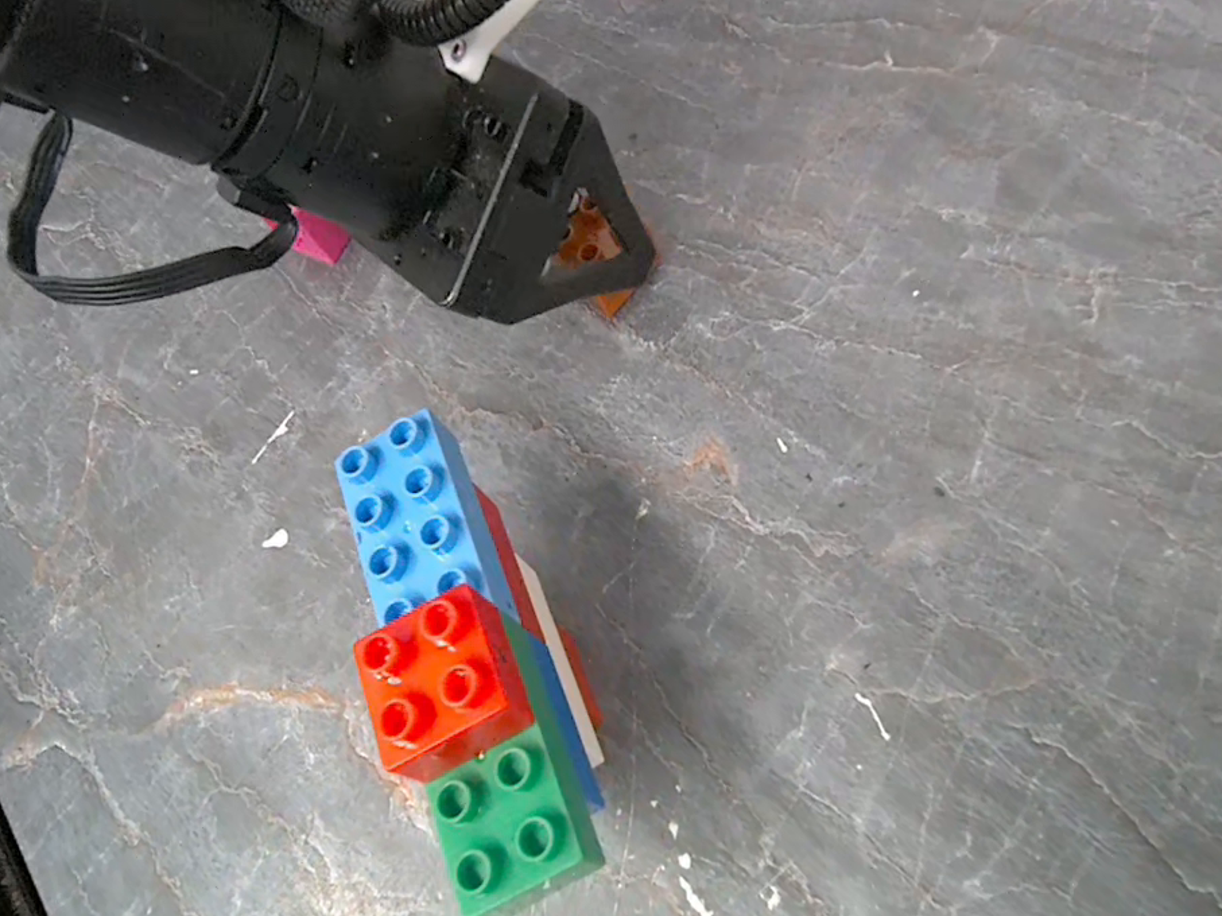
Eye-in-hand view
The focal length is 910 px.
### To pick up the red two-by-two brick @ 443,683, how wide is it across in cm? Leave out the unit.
3.4

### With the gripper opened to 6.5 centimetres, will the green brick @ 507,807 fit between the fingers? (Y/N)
Y

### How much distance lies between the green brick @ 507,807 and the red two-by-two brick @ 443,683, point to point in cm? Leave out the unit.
3.3

